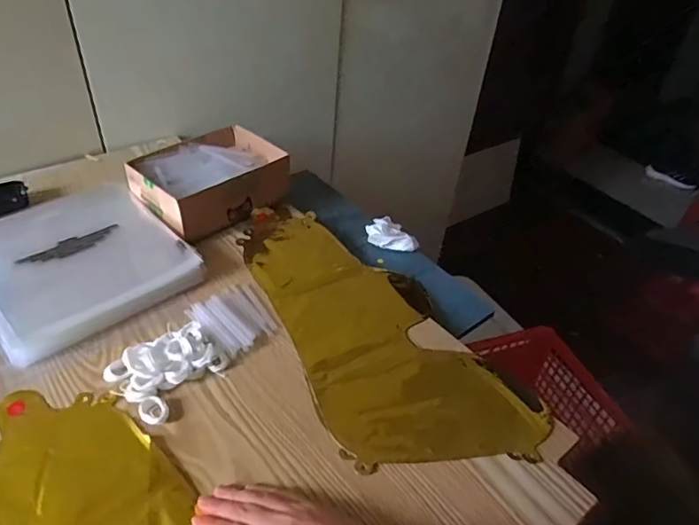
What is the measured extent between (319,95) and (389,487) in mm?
814

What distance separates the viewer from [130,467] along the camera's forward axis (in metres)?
0.443

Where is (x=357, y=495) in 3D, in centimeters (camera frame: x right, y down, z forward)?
(0.7, 19.8, 44.3)

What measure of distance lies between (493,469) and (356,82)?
4.300 ft

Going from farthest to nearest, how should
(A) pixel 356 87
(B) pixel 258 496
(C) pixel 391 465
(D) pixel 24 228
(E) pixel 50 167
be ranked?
(A) pixel 356 87
(E) pixel 50 167
(D) pixel 24 228
(C) pixel 391 465
(B) pixel 258 496

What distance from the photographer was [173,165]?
69.8cm

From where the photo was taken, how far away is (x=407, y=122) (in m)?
1.544

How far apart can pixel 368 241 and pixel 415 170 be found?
95.1 cm

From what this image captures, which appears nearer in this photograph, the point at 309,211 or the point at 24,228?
the point at 24,228

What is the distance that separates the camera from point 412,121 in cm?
152.7

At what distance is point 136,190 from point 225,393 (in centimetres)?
33.1

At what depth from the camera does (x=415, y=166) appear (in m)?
1.615

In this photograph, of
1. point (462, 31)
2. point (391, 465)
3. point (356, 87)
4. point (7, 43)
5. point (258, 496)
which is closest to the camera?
point (258, 496)

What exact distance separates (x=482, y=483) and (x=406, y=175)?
127.3 centimetres

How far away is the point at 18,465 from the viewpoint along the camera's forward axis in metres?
0.440

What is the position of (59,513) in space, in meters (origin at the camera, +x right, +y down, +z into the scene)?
(-0.230, 0.199, 0.412)

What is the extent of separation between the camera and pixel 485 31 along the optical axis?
129.8cm

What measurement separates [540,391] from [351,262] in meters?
0.535

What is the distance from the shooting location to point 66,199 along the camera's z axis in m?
0.705

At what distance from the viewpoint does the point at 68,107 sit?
78.8 cm

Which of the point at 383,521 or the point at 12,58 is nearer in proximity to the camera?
the point at 383,521

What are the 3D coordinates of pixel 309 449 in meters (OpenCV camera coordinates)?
(-0.036, 0.170, 0.475)
